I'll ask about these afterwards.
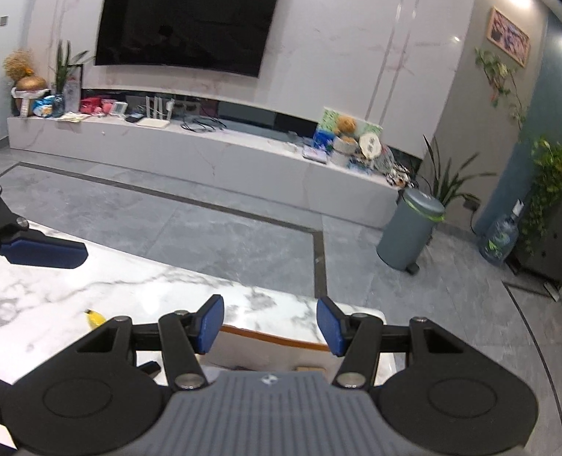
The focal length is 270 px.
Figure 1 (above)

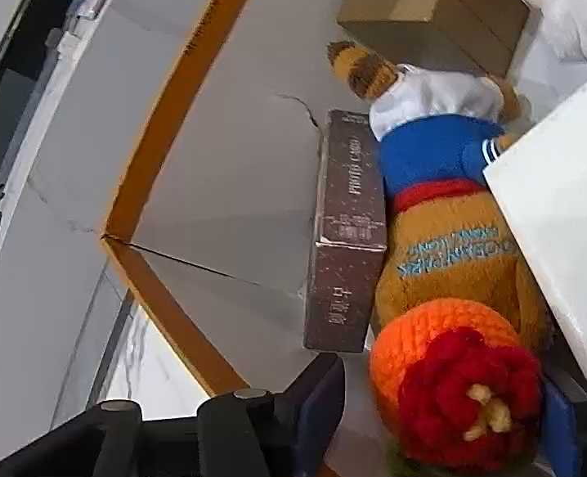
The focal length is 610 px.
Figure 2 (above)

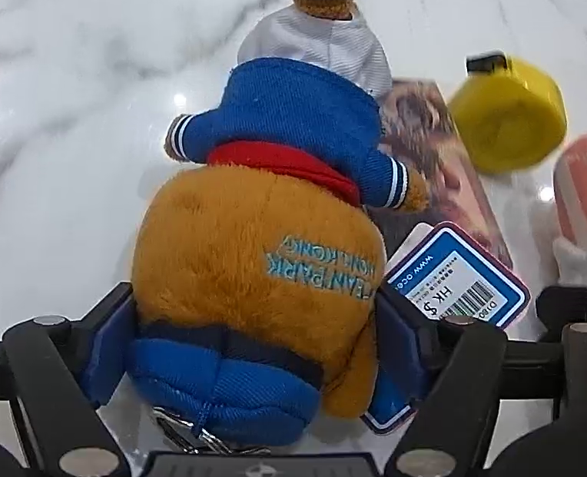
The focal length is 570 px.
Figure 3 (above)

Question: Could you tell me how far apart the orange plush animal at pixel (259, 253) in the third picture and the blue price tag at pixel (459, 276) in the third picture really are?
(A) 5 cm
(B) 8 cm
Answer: B

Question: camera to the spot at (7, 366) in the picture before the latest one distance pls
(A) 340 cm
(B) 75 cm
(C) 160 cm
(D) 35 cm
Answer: C

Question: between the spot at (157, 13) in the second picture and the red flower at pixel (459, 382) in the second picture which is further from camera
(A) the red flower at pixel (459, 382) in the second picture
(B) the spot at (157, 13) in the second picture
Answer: B

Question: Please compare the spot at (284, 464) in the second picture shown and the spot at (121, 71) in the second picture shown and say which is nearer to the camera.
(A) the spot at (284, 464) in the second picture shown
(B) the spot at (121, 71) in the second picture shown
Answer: A

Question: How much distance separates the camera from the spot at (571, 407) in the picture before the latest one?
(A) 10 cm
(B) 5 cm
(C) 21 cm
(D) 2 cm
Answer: A

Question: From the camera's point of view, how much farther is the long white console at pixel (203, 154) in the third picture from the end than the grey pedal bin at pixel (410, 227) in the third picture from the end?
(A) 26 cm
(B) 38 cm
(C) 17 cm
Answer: A

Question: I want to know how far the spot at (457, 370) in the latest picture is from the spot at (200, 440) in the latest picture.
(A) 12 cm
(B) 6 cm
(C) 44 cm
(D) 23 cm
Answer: B

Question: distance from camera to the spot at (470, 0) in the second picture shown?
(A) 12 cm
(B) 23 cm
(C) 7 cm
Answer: B

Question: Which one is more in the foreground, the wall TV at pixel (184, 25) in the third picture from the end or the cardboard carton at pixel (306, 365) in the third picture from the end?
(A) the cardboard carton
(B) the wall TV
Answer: A

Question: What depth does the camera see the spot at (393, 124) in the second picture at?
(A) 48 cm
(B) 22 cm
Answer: B

